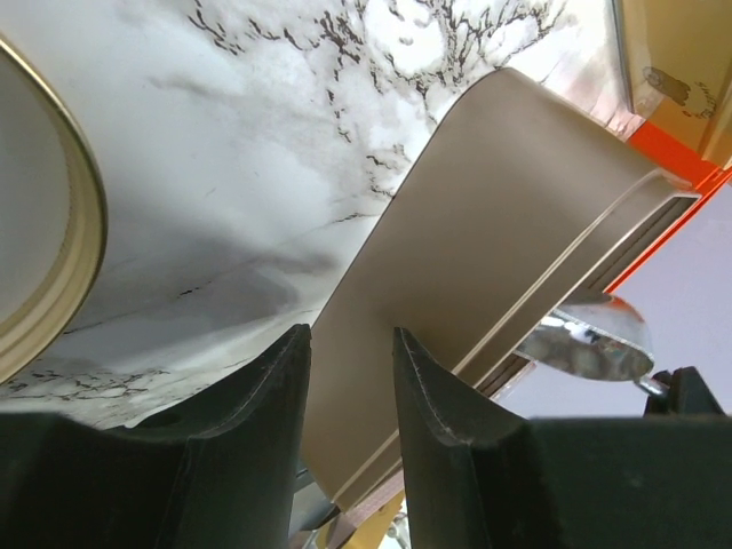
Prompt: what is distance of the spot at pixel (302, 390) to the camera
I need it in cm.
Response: 12.7 centimetres

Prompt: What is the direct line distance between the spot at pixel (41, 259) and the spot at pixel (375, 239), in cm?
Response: 9.7 centimetres

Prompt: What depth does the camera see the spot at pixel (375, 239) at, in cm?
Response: 15.4 centimetres

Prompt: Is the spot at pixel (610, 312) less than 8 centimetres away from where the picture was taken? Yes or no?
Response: no

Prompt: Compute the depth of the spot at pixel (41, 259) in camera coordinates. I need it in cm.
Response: 7.8 centimetres

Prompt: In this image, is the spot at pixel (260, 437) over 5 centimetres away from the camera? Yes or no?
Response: yes

